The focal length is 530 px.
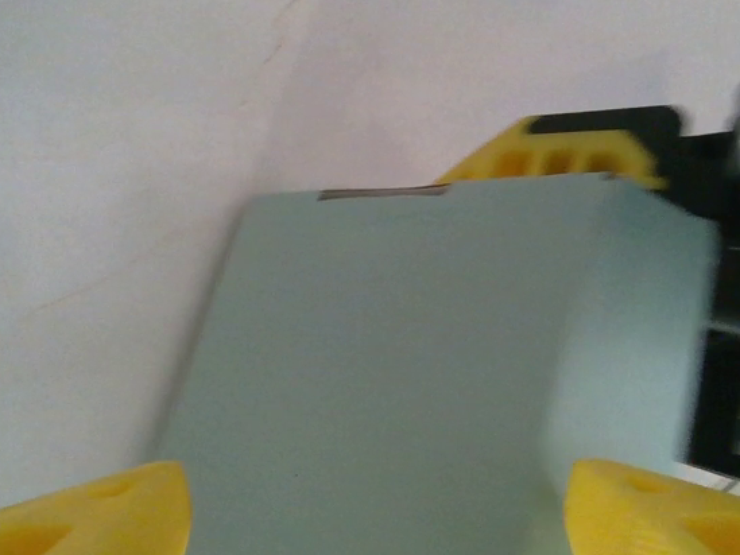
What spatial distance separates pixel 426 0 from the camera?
0.266 m

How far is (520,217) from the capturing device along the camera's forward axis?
115 millimetres

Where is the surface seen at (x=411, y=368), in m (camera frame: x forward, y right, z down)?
(0.115, 0.009, 0.020)

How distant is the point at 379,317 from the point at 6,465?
13.4 centimetres

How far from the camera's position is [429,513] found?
10.1 centimetres

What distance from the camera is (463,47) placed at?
11.14 inches

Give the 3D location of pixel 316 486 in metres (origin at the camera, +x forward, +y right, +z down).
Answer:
(0.121, -0.012, 0.048)

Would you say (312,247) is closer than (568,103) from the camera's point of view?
Yes

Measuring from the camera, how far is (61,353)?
174mm

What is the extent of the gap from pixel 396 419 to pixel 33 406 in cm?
13.0

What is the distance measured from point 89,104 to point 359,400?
0.451 feet

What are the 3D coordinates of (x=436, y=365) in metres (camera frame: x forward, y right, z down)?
(0.111, 0.014, 0.019)

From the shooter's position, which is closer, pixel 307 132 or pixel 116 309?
pixel 116 309

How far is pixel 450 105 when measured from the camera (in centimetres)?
27.9

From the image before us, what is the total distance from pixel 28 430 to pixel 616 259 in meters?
0.180

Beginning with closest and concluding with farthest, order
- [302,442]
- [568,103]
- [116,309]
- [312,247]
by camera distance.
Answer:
[302,442] → [312,247] → [116,309] → [568,103]

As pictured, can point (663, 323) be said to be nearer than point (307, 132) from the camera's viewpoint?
Yes

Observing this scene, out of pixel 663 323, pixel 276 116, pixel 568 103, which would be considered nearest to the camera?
pixel 663 323

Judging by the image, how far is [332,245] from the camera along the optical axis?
6.05 inches

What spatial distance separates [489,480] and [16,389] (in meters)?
0.153

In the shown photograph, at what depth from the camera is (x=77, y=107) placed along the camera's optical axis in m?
0.175

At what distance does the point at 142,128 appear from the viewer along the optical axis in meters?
0.187

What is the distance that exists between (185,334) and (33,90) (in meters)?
0.094
